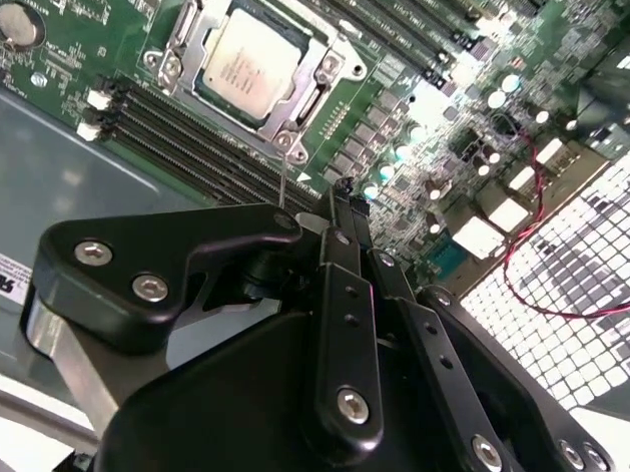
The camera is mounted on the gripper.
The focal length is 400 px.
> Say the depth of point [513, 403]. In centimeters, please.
I'd estimate 9.1 centimeters.
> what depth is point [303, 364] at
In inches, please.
3.0 inches from the camera.
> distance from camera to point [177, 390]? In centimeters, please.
6.0 centimeters.
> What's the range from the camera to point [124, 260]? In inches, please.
Point [124, 260] sits about 2.9 inches away.
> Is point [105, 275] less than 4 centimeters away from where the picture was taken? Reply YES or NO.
NO
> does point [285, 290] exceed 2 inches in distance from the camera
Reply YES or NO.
YES
